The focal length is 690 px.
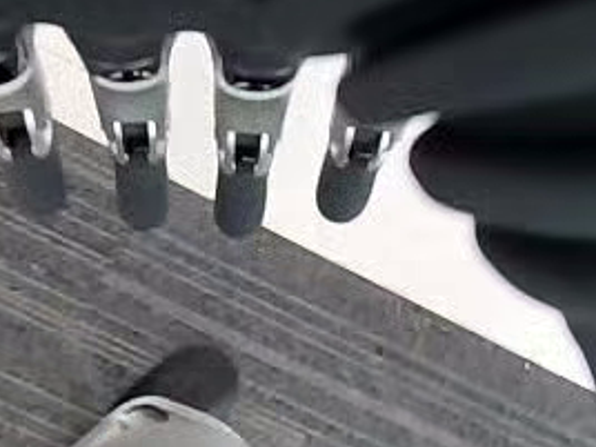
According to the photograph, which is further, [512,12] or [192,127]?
[192,127]

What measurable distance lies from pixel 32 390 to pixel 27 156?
1.421 ft

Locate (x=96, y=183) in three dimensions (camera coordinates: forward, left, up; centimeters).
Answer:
(59.5, 17.1, 3.3)

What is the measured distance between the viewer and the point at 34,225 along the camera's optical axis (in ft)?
1.870

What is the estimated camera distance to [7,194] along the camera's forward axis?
22.62 inches

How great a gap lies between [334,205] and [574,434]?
1.809 ft

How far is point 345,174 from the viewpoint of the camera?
5.99 inches

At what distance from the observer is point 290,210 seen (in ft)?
1.865

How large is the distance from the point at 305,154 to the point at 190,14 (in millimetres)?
412

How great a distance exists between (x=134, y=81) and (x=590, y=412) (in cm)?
61.8

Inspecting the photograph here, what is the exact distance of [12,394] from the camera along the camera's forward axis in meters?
0.520

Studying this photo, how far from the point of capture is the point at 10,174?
0.500 feet

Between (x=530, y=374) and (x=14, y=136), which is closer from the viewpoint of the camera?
(x=14, y=136)

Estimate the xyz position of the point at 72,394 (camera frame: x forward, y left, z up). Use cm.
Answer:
(53.1, 18.0, -13.6)

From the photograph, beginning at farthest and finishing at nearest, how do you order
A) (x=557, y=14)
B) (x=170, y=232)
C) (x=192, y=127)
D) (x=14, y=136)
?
(x=170, y=232)
(x=192, y=127)
(x=14, y=136)
(x=557, y=14)

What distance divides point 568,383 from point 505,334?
3.59 inches

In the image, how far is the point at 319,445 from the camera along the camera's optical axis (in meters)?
0.564

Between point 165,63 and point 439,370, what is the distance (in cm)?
52.9

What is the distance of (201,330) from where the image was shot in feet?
1.882

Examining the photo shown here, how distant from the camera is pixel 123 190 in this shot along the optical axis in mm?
169

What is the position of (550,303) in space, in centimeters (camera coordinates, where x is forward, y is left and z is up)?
(8.0, -2.8, -0.9)

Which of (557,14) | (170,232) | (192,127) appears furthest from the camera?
(170,232)

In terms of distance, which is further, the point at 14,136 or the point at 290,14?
the point at 14,136
